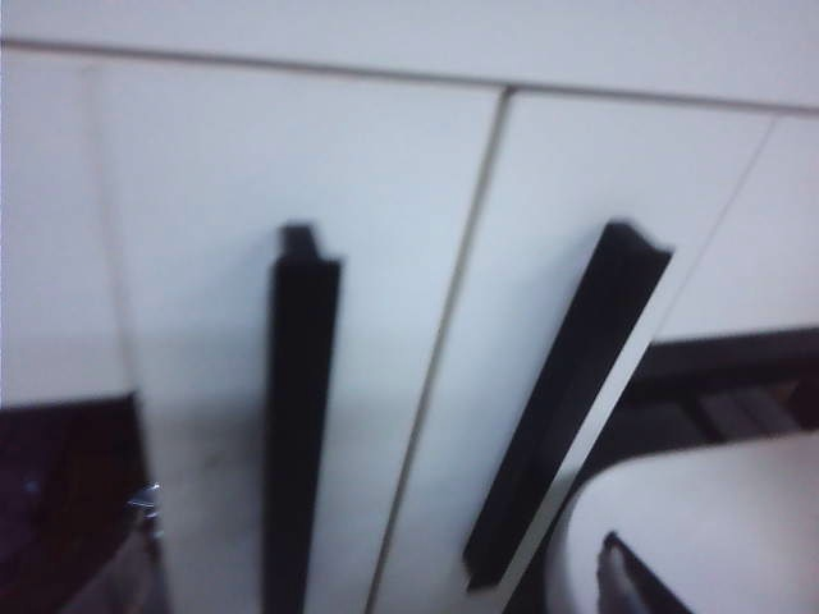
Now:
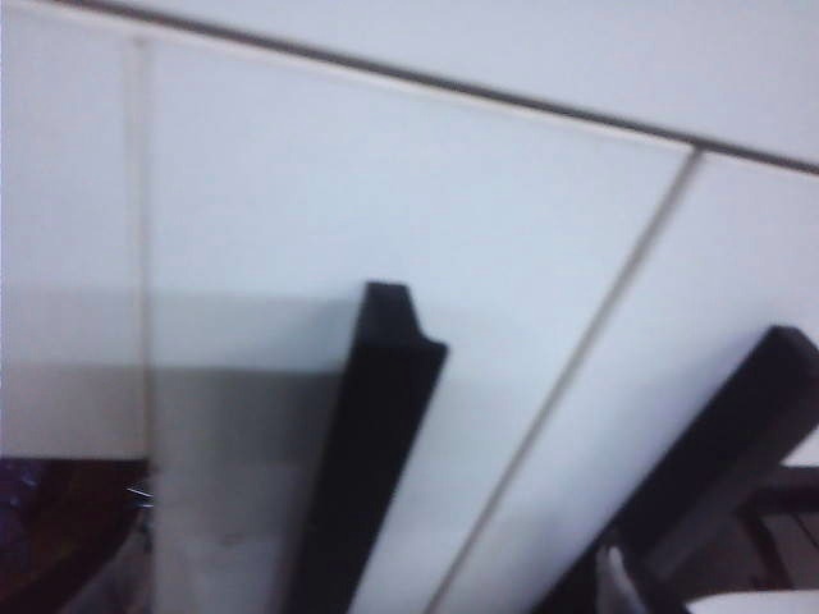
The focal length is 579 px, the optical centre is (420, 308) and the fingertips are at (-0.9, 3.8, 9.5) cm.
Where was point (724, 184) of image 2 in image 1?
[539, 116]
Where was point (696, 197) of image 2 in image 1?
[515, 132]
